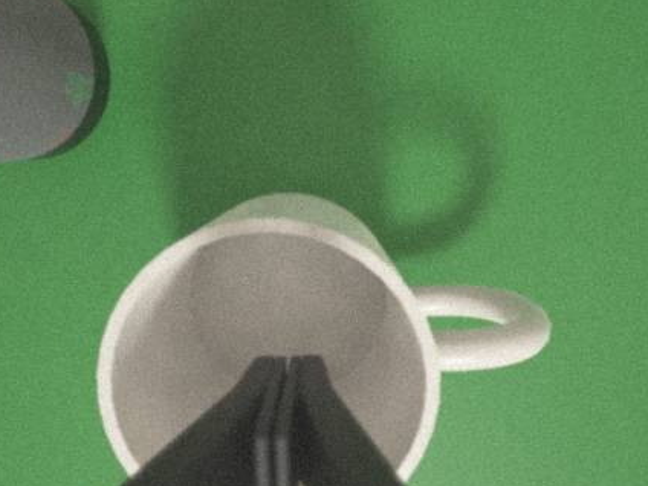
Input: Which has the larger distance to the camera, the point at (x=37, y=119) or the point at (x=384, y=343)?
Output: Between the point at (x=384, y=343) and the point at (x=37, y=119), the one that lies farther from the camera is the point at (x=384, y=343).
Input: how far is it the mug at (x=294, y=315) to the point at (x=641, y=42)
Answer in cm.
Output: From the mug at (x=294, y=315) to the point at (x=641, y=42) it is 15.3 cm.
Input: how far is the point at (x=155, y=142) from the point at (x=78, y=283) in real life
Answer in cm.
Output: The segment joining the point at (x=78, y=283) and the point at (x=155, y=142) has a length of 5.8 cm.
Input: How far apart, point to point, are the point at (x=619, y=156) and the point at (x=401, y=199), in cm?
Output: The straight-line distance between the point at (x=619, y=156) and the point at (x=401, y=199) is 7.8 cm.
Input: How far is the mug at (x=294, y=315) from where the picture was taken, in cm?
Output: The depth of the mug at (x=294, y=315) is 21.0 cm.
Input: Checking: how far is the point at (x=37, y=119) from the point at (x=384, y=343), in cm?
Output: The straight-line distance between the point at (x=37, y=119) and the point at (x=384, y=343) is 12.6 cm.
